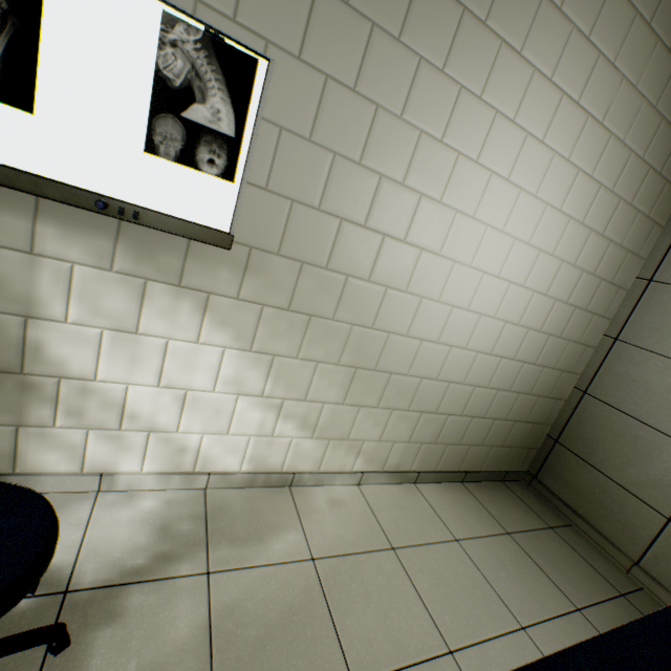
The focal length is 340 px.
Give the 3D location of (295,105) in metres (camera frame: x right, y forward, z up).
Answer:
(-0.16, 1.37, 0.94)

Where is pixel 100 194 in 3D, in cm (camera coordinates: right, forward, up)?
(-81, 115, 48)

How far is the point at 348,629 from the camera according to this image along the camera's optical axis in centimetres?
143

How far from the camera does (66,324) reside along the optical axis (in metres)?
1.36

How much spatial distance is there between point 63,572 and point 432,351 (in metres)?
2.03

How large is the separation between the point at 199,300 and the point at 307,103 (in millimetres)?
948

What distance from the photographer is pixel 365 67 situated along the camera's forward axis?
1.41m

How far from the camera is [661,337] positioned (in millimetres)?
2422

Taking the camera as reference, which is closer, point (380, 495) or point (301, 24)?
point (301, 24)

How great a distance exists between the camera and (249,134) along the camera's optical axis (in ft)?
4.14

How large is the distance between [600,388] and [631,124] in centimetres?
186

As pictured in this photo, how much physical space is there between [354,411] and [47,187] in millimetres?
1739

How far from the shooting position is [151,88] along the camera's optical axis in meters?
1.11

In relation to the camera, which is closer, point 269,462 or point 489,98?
point 489,98

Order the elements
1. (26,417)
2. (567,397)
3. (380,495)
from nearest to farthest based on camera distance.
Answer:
1. (26,417)
2. (380,495)
3. (567,397)

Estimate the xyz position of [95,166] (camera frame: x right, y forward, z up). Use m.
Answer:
(-0.81, 1.13, 0.57)

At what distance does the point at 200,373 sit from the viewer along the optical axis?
5.38 feet

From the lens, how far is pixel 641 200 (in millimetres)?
2322

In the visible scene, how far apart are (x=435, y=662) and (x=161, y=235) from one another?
6.94 feet

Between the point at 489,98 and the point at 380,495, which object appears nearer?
the point at 489,98

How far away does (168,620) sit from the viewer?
1.26m

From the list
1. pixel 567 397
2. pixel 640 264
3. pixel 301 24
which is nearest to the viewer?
pixel 301 24

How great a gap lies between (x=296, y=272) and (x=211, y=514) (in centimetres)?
132
